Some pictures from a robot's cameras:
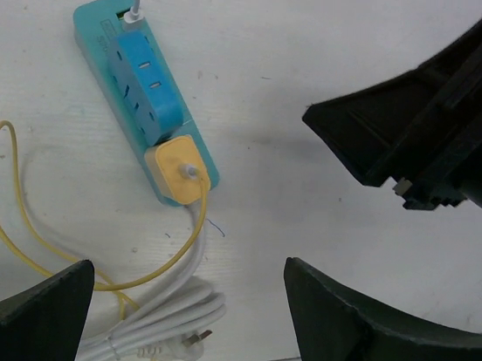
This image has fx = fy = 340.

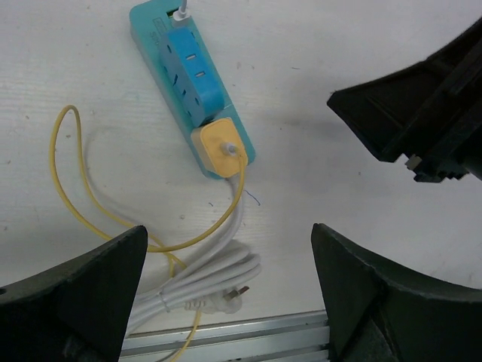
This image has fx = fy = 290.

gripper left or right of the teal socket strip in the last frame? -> right
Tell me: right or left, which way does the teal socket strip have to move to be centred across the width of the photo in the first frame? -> right
